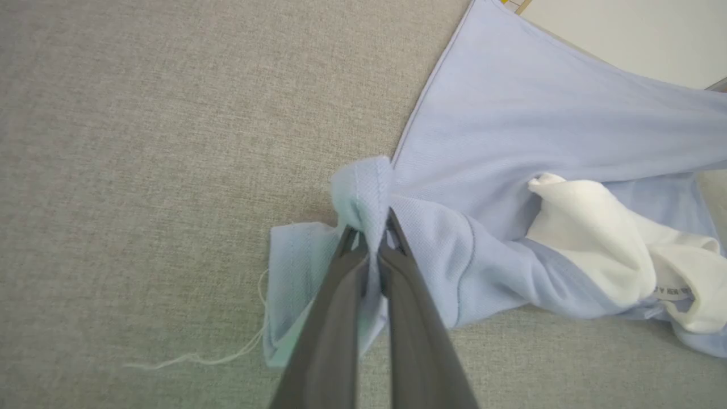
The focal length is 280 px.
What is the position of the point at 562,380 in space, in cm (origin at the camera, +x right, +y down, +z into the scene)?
(12.5, 11.5, 16.8)

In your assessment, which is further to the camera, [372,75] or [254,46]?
[372,75]

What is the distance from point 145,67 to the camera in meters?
0.15

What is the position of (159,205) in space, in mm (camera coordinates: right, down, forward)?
(-93, 5, 127)

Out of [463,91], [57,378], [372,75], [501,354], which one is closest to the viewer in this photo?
[57,378]

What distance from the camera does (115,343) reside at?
10.7 cm

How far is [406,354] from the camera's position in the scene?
2.30 inches

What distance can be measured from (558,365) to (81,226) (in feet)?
0.87

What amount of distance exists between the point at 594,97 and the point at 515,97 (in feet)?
0.34

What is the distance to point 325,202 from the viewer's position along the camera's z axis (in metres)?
0.15

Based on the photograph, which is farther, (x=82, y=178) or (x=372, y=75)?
(x=372, y=75)

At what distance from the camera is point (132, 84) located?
0.14 meters

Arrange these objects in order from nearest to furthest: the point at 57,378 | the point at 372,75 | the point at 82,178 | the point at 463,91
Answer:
1. the point at 57,378
2. the point at 82,178
3. the point at 372,75
4. the point at 463,91

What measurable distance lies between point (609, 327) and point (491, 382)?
11.2 cm

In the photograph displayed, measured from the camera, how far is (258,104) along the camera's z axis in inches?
6.28

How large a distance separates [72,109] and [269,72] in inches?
3.88

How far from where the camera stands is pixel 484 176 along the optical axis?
0.639ft

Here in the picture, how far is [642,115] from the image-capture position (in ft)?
0.90

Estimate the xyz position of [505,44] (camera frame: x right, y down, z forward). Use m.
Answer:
(0.140, -0.147, 0.268)

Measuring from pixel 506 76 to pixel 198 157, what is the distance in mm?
253

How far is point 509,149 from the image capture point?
21.5 centimetres

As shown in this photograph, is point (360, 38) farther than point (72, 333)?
Yes
